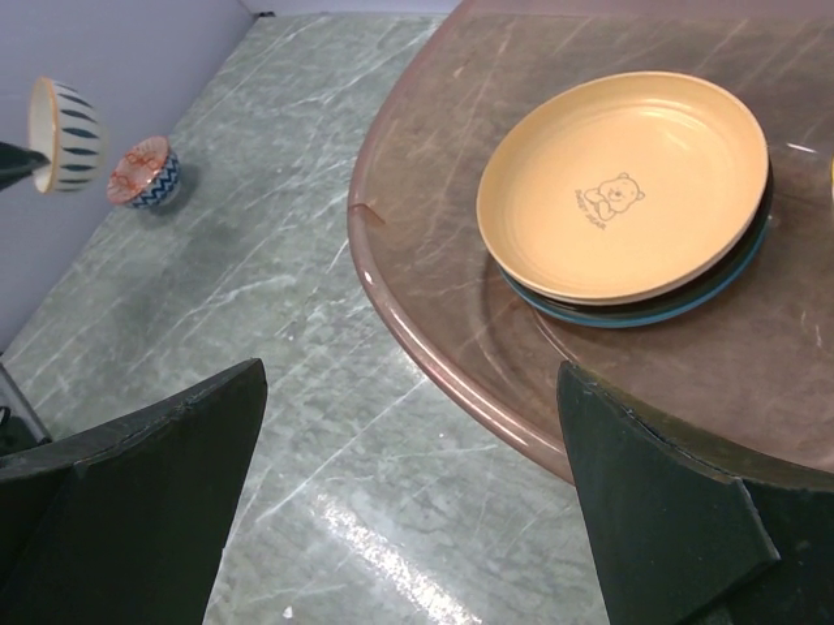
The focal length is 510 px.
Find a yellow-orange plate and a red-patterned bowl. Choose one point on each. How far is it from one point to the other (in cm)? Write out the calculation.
Yellow-orange plate: pixel (623, 182), depth ≈ 38.7 cm
Red-patterned bowl: pixel (143, 172), depth ≈ 71.7 cm
Difference in the image plane ≈ 55.7 cm
Depth difference = 71.7 − 38.7 = 33.0 cm
Total distance = √(difference in the image plane² + depth difference²) = √(55.7² + 33.0²) = 64.7 cm
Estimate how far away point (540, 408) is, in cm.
38.1
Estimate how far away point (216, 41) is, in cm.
90.2
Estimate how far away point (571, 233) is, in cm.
38.8
